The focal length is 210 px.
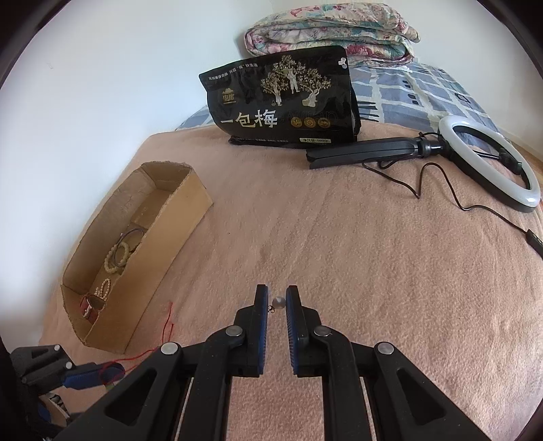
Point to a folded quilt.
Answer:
[333, 30]

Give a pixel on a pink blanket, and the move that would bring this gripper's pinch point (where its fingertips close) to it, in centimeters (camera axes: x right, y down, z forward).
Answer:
(339,254), offset (6.3, -1.8, 6.4)

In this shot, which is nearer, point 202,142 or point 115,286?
point 115,286

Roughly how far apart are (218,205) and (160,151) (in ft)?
1.054

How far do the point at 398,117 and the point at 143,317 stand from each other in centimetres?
55.7

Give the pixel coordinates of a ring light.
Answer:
(489, 163)

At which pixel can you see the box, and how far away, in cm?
(176, 231), 23.2 cm

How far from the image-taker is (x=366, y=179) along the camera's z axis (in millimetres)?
236

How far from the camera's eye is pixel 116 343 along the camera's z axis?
0.560ft

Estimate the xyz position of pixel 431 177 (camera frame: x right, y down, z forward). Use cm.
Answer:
(21.3, -7.7, 21.3)

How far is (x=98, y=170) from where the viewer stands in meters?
0.401

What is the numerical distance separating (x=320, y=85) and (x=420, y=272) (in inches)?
9.40

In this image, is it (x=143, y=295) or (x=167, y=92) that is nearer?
(x=143, y=295)

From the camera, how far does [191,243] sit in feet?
0.818

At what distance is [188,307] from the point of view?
20.0 cm

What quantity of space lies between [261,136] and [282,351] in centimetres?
30.0

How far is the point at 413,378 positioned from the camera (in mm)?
47

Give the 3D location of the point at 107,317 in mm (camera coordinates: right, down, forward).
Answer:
(-174, 86, 155)

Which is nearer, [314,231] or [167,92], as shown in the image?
[314,231]

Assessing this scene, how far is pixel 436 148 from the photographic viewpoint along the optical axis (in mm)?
221

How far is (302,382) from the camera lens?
0.137m

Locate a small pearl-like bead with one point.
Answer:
[279,301]

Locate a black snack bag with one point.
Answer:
(281, 108)
